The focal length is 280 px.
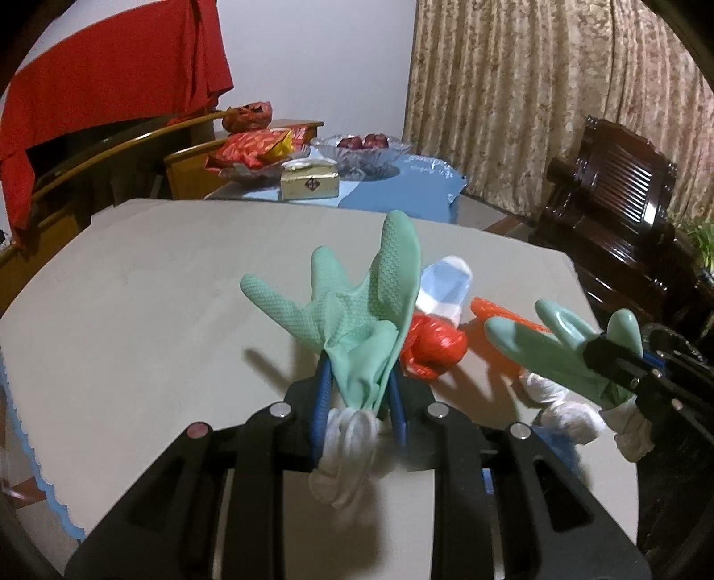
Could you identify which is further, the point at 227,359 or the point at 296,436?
the point at 227,359

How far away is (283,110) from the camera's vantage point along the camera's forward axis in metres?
1.43

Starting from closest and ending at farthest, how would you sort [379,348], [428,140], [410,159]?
[379,348] < [410,159] < [428,140]

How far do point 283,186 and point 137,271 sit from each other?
1.053 feet

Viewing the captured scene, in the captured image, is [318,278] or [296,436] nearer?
[296,436]

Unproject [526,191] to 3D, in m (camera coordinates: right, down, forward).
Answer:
(1.259, -0.770, 1.702)

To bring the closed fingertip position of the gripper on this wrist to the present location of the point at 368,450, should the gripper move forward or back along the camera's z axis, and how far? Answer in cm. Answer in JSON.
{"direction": "back", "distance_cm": 5.0}

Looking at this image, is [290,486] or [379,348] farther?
[290,486]

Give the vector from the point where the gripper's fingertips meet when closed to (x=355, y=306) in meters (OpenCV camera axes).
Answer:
(-0.002, -0.028, 0.005)

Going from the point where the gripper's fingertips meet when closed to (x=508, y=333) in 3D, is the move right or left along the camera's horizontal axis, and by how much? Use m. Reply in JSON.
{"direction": "right", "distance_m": 0.091}

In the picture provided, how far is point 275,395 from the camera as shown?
21.8cm

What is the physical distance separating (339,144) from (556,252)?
1.914 ft

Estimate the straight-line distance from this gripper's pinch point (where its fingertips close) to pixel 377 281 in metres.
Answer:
0.04

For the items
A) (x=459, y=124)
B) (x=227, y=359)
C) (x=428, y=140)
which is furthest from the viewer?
(x=428, y=140)

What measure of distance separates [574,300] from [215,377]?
1.584ft

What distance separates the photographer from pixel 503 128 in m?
1.59

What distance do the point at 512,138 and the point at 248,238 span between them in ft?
6.74

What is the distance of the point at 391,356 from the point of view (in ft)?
0.36

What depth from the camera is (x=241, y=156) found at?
1.745 ft

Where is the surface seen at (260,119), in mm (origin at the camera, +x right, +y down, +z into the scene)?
(-474, -831, 1064)

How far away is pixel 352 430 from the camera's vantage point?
8.2cm

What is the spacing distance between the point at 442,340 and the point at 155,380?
282 mm

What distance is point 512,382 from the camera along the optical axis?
0.754 feet

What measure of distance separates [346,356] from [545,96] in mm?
2218

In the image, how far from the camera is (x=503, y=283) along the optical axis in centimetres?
34.8

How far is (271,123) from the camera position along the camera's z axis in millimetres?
1231

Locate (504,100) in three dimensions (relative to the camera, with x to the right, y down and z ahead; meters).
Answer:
(1.069, -1.434, 1.452)
